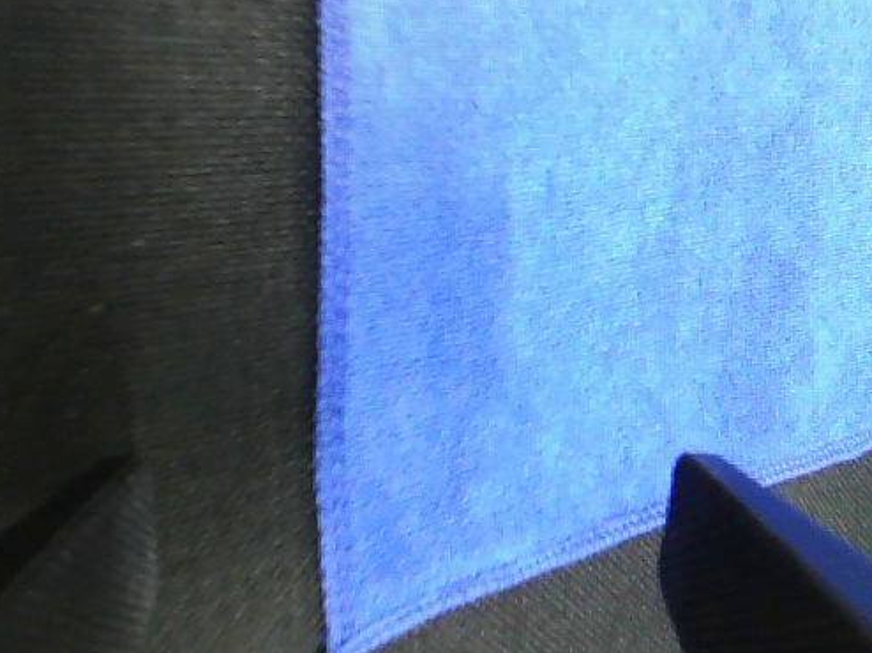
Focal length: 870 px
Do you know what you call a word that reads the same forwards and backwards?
A palindrome.
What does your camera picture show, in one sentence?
It shows a close-up of the corner of a blue cloth on a dark surface, with what look like dark gripper tips at the lower edges.
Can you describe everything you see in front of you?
A light blue cloth with stitched edges lies flat, with one of its corners near the bottom of the view. Around it is a dark, woven-looking surface. Two dark, blurry shapes, probably the tips of my gripper, poke in at the lower left and lower right.
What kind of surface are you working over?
It's a dark, fabric-like surface with a fine weave.
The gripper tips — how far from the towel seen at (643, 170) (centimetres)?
9.5 centimeters
